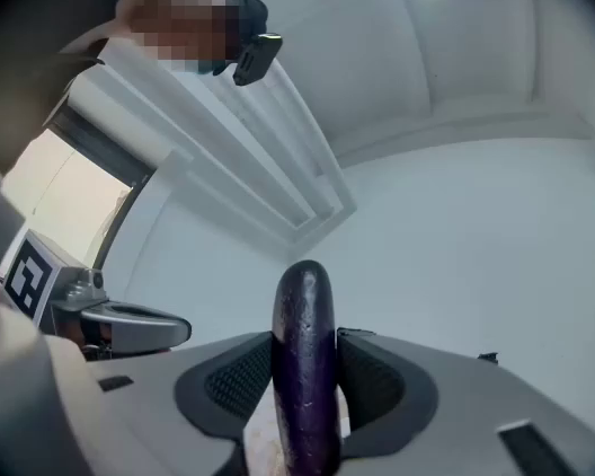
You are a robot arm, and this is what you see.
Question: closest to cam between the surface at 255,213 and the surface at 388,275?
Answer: the surface at 388,275

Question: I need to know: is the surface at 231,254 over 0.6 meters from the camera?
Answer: yes

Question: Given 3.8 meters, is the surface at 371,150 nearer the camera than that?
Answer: yes

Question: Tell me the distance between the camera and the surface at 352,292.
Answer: roughly 0.955 meters

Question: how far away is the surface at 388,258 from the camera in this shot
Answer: roughly 0.923 meters

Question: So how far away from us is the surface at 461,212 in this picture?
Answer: roughly 0.766 meters

